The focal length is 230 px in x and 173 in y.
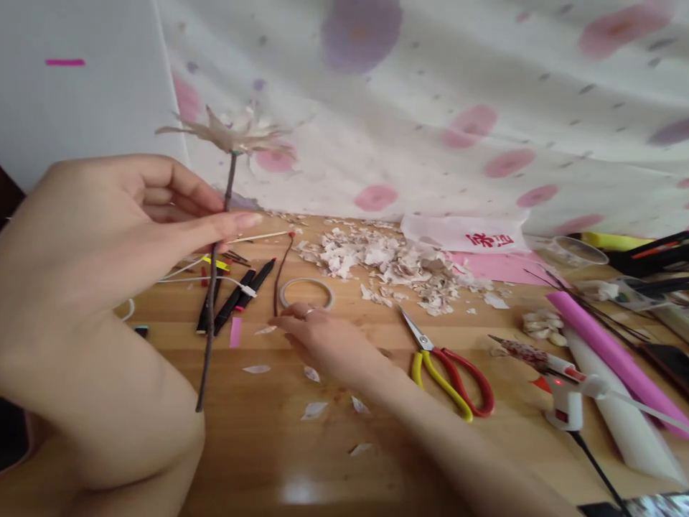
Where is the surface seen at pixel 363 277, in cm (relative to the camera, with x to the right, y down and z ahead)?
(3.2, 4.8, 44.8)

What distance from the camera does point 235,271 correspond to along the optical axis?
36.6 centimetres

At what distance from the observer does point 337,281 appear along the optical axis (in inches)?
16.40

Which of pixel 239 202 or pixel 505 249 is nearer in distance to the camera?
pixel 239 202

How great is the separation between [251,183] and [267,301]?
32.2 cm

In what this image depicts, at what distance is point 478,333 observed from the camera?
0.447 m

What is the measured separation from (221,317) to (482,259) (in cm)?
59.9

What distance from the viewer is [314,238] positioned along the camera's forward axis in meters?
0.489

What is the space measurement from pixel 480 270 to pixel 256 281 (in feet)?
1.637

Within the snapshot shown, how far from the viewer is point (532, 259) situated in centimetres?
67.2

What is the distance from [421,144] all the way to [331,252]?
301 millimetres

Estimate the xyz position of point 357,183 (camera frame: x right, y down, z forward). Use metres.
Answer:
(0.022, -0.210, 0.495)

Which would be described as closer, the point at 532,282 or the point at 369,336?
the point at 369,336

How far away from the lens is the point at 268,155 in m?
0.399

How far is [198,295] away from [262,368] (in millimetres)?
172

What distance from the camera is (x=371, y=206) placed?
0.571 metres

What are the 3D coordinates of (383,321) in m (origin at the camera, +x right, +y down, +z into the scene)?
(0.059, 0.136, 0.387)

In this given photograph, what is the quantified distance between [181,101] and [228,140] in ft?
1.161

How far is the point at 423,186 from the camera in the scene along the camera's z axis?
0.547 metres

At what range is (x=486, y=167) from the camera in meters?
0.533

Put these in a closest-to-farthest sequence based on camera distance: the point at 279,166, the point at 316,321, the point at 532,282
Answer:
the point at 316,321, the point at 279,166, the point at 532,282

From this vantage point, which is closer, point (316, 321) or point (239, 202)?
point (316, 321)

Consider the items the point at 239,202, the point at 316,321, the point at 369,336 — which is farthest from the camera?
the point at 239,202
